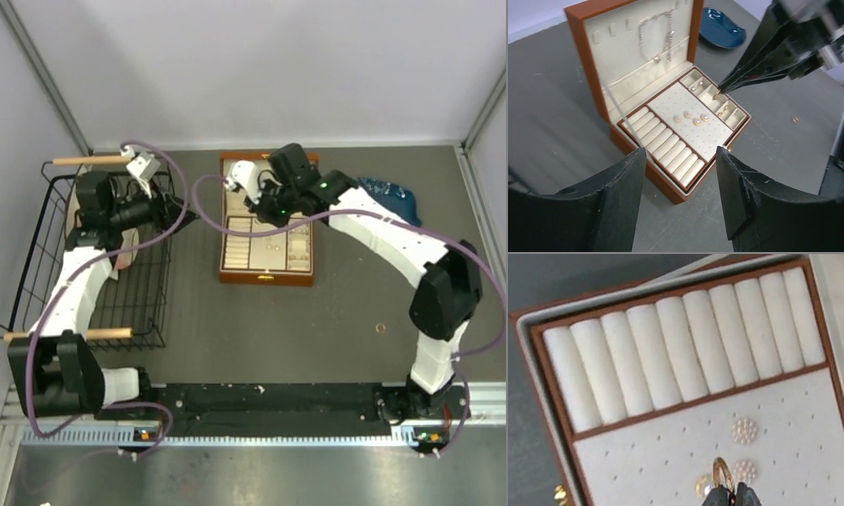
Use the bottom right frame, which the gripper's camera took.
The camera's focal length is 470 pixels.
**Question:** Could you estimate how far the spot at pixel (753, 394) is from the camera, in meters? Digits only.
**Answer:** 0.263

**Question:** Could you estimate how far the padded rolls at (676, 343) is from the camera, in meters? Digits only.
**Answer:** 0.263

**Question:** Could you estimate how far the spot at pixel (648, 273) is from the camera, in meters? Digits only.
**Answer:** 0.326

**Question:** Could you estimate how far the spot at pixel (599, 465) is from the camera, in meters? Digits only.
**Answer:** 0.258

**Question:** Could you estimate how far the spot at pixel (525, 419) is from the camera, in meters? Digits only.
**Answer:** 0.320

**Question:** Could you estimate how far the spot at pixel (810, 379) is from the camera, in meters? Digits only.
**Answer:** 0.264

